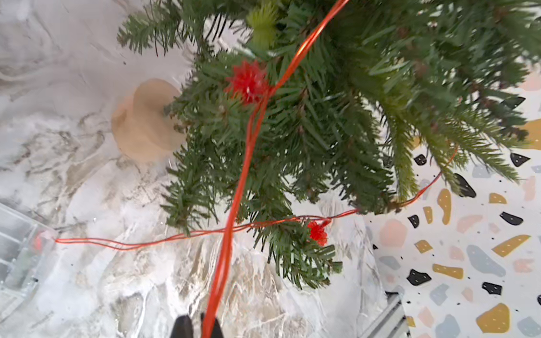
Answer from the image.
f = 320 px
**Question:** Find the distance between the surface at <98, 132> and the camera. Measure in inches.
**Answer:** 11.8 inches

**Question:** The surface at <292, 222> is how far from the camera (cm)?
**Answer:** 22.9 centimeters

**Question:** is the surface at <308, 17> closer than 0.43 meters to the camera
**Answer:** yes

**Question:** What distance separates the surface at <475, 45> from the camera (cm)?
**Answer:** 17.2 centimeters

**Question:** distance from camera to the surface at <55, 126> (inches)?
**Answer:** 10.4 inches

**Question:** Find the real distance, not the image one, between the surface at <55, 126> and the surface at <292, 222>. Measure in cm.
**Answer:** 22.7 centimeters

